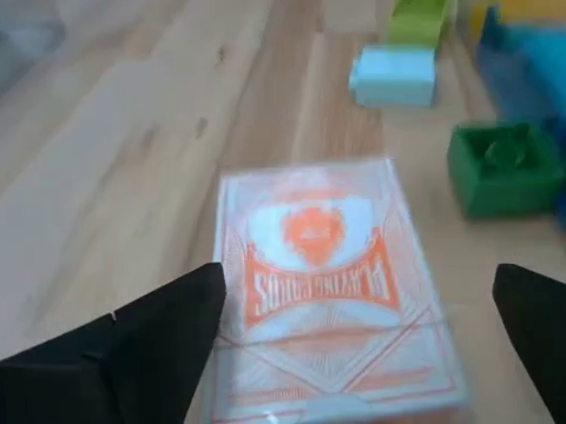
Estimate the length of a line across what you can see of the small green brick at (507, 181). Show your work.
Actual size ≈ 3.6 cm
Edges: (504, 125), (509, 214)
Size in pixels = √((509 - 504)² + (214 - 125)²) = 89 px
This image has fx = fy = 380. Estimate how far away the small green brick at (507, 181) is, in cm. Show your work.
Distance = focal length · actual size / size in pixels = 380 · 3.6 / 89 = 15.4 cm
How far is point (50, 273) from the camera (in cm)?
14.4
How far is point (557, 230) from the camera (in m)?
0.145
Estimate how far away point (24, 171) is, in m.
0.184
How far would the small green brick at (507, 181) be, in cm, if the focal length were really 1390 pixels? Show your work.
Distance = focal length · actual size / size in pixels = 1390 · 3.6 / 89 = 56.2 cm
